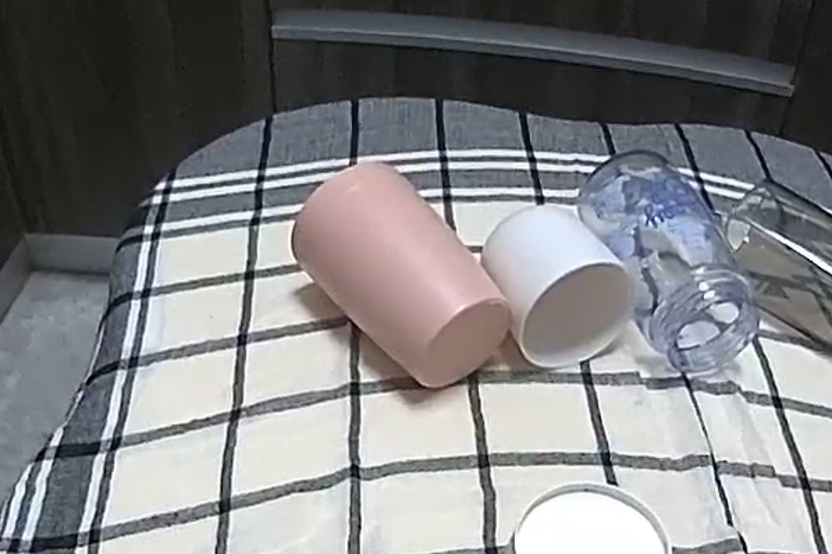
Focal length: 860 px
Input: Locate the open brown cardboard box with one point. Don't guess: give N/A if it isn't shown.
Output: N/A
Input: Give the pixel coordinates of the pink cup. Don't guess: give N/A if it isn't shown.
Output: (398, 270)
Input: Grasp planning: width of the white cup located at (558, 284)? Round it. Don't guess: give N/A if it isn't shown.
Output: 6 centimetres
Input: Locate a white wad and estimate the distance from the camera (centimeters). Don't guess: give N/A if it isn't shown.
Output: N/A
